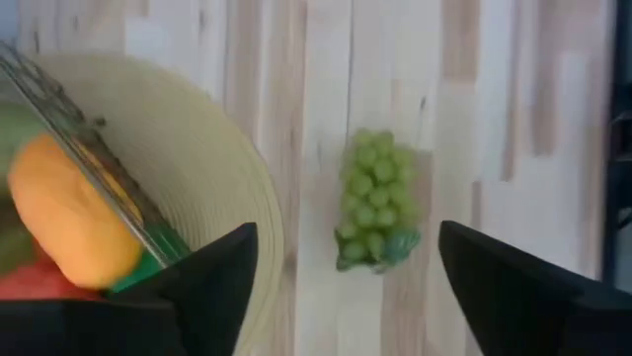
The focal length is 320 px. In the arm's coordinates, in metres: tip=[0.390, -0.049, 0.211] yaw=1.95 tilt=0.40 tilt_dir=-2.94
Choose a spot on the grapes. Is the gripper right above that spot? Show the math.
Grapes: at (373, 210)
Where the gripper would land: (313, 209)
Gap right in the image: about 0.057 m
Gap up in the image: about 0.001 m
Image right, in the arm's axes = (cos(yaw), sin(yaw)) = (cos(1.95), sin(1.95)) = (-0.370, 0.929)
Image up, in the arm's axes = (-sin(yaw), cos(yaw)) = (-0.929, -0.370)
Move = gap right * image right + gap up * image up = 0.057 * (-0.370, 0.929) + 0.001 * (-0.929, -0.370) = (-0.022, 0.053) m
Target = tip + move = (0.390, -0.049) + (-0.022, 0.053) = (0.368, 0.004) m
Distance to move = sqrt((-0.022)^2 + 0.053^2) = 0.057 m
Lined up (within 0.02 m)? 0.057 >= 0.02, so no
